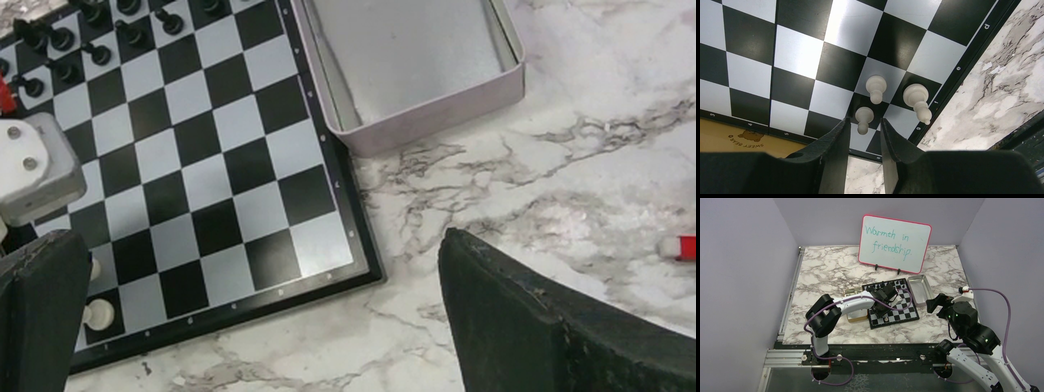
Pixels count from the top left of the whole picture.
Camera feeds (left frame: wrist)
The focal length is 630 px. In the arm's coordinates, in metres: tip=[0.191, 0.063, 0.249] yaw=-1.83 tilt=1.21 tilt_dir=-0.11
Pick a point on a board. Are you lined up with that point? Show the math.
Board: pixel (244, 147)
Where the gripper would land if it went straight down: (425, 316)
Offset right in the image ≈ -0.104 m
Offset up in the image ≈ 0.109 m
Image right, in the arm's axes = (cos(yaw), sin(yaw)) = (cos(-1.83), sin(-1.83)) = (-0.256, -0.967)
Image up, in the arm's axes = (-sin(yaw), cos(yaw)) = (0.967, -0.256)
Move = offset right × image right + offset up × image up = -0.104 × (-0.256, -0.967) + 0.109 × (0.967, -0.256) = (0.132, 0.073) m
Target = tip + move = (0.191, 0.063) + (0.132, 0.073) = (0.323, 0.136) m
Length of the move = √(0.132² + 0.073²) = 0.151 m
Lined up (within 0.02 m)? 0.151 ≥ 0.02, so no
